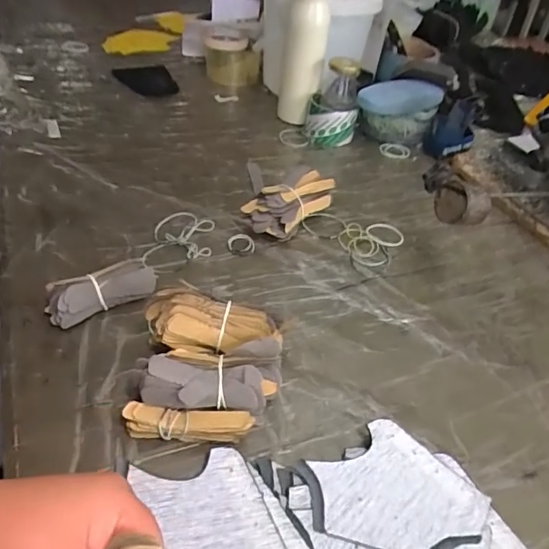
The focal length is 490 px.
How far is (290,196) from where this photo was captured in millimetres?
586

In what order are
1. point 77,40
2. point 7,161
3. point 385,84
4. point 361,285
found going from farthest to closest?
point 77,40, point 385,84, point 7,161, point 361,285

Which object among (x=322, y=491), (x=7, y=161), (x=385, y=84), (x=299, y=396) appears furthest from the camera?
(x=385, y=84)

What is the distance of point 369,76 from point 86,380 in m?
0.696

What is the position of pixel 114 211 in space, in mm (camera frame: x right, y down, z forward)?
(-195, -77, 597)

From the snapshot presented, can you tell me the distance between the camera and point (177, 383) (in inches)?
14.96

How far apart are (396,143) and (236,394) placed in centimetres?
57.3

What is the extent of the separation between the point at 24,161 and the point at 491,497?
0.666 m

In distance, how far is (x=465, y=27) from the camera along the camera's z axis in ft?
4.150

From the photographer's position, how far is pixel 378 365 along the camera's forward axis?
0.471 m

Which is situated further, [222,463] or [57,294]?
[57,294]

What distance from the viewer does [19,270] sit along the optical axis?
0.506 metres

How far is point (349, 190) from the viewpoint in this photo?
28.22 inches

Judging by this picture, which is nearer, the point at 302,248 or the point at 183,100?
the point at 302,248

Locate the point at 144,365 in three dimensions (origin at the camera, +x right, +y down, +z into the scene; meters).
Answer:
(-0.104, 0.072, 0.391)

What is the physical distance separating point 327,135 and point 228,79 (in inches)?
10.95

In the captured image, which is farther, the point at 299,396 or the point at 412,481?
the point at 299,396

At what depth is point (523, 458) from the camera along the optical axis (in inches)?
16.15

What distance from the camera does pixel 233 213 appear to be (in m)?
0.620

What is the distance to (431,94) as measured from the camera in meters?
0.775

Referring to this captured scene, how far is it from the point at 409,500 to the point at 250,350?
16.5 centimetres

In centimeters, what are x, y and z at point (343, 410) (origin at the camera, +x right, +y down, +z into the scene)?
(6.1, 11.9, 42.9)

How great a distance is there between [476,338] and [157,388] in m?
0.329
